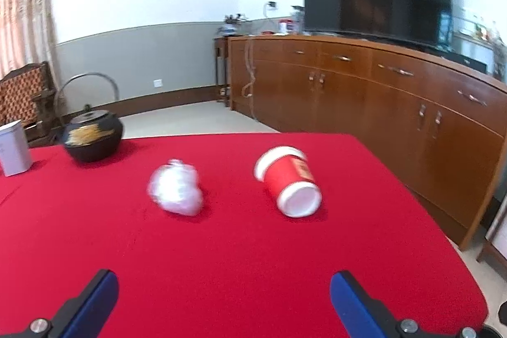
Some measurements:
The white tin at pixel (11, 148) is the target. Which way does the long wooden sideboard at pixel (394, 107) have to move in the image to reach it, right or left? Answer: left
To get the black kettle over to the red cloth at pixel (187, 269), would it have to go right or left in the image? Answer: right
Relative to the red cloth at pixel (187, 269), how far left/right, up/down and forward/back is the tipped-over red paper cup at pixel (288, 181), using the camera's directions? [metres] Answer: right: 0.12 m / up: 0.10 m / forward: 0.04 m
